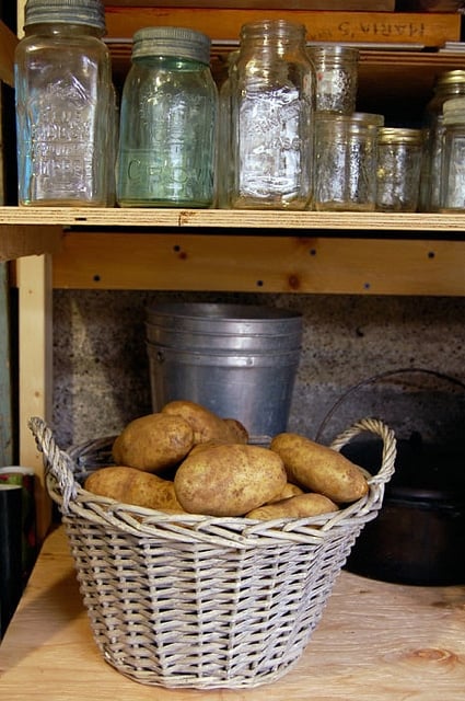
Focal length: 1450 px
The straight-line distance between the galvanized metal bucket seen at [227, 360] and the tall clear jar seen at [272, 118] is 37.9cm.
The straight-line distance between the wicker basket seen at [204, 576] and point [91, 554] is 12.7cm.
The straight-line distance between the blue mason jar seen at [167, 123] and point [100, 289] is 55.0cm.
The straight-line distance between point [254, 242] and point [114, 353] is 26.2cm.
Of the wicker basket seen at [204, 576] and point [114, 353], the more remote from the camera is point [114, 353].
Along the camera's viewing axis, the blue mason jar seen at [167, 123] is 152.8cm out.
